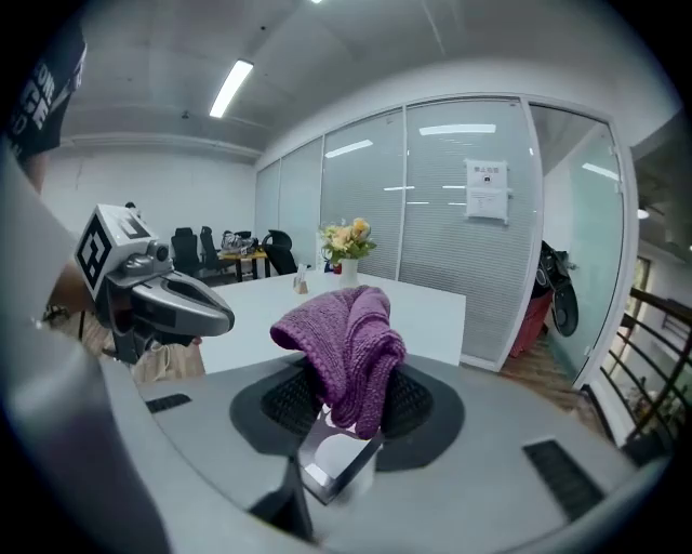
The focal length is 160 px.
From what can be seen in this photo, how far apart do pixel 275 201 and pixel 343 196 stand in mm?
1697

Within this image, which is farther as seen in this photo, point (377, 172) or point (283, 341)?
point (377, 172)

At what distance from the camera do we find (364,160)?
157.4cm

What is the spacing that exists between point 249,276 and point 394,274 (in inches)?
106.22

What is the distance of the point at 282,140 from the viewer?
96.60 inches

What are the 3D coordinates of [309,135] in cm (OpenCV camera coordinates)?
(-59.1, -209.3, 202.8)

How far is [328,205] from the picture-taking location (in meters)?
1.988

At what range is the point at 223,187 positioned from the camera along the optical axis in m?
2.840

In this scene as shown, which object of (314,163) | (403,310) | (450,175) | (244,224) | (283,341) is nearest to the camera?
(283,341)

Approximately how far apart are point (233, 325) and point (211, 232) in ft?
13.134

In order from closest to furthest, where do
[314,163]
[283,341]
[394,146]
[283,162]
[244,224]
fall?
1. [283,341]
2. [394,146]
3. [314,163]
4. [283,162]
5. [244,224]

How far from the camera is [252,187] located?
327.2 centimetres

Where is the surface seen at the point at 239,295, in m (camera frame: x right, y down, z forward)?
(-0.488, 0.103, 0.649)

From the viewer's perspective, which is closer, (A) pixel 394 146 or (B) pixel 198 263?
(A) pixel 394 146

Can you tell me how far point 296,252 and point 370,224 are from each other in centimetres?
140.8

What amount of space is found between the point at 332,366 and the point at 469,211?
4.923ft

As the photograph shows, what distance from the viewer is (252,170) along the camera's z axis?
3162mm

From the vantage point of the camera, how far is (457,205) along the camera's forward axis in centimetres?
113.0

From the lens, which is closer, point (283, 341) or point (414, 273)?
point (283, 341)

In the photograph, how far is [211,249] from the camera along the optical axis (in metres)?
2.851

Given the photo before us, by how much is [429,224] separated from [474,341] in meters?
1.114

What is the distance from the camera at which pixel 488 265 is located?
1.058m

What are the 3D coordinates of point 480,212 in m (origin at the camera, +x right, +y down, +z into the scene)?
(1.035, -0.472, 1.032)
